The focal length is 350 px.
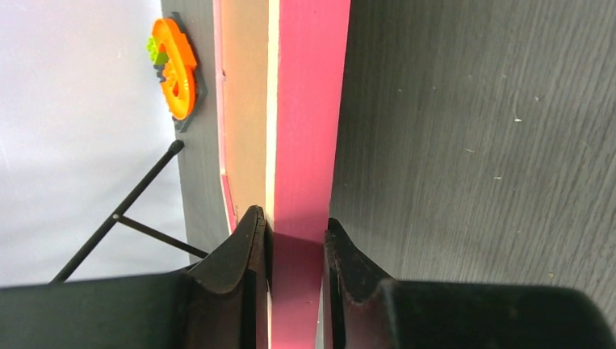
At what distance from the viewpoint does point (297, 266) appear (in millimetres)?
120

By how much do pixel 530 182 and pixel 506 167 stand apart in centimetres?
1.5

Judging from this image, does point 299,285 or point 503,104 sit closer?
point 299,285

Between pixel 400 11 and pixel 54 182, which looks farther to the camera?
pixel 54 182

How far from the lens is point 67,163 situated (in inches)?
21.48

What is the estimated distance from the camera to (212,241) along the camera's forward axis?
58.3 cm

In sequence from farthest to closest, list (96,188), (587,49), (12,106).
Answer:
(96,188) > (12,106) > (587,49)

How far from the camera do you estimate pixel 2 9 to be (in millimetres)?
447

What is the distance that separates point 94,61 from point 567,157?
0.60m

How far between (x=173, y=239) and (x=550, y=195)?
47.7cm

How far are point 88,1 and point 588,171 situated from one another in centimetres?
61.1

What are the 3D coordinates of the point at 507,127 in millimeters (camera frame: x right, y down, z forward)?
(111, -26, 193)

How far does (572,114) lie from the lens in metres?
0.17

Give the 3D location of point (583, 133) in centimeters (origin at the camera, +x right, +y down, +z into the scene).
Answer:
(13.4, -2.0, 16.8)

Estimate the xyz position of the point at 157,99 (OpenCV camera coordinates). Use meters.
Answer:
(-0.259, -0.129, 0.600)

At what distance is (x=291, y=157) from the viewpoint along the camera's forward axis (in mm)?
109

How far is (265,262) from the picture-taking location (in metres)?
0.12

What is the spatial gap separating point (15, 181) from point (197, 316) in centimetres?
62.9

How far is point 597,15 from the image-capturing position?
0.15 m

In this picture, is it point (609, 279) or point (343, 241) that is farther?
point (609, 279)

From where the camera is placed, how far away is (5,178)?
0.50m

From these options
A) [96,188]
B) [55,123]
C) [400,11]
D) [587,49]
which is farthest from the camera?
[96,188]

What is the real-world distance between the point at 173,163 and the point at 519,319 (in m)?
0.66
